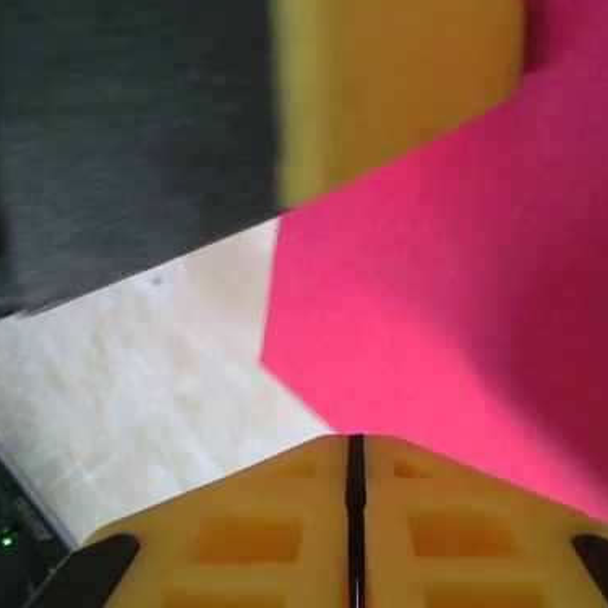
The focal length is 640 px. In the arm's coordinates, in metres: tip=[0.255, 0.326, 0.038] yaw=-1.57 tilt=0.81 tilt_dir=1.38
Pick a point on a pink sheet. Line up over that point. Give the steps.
Pink sheet: pixel (599, 292)
Spot straight below the gripper: (471, 393)
Gap right in the image ≈ 0.020 m
Gap up in the image ≈ 0.025 m
Image right, in the arm's axes = (cos(yaw), sin(yaw)) = (cos(-1.57), sin(-1.57)) = (0.001, -1.000)
Image up, in the arm's axes = (-sin(yaw), cos(yaw)) = (1.000, 0.001)
Move = gap right × image right + gap up × image up = 0.020 × (0.001, -1.000) + 0.025 × (1.000, 0.001) = (0.025, -0.020) m
Goal = tip + move = (0.255, 0.326) + (0.025, -0.020) = (0.280, 0.306) m
Distance to move = √(0.025² + (-0.020)²) = 0.032 m
Lined up before the move (within 0.02 m)? 0.032 ≥ 0.02, so no
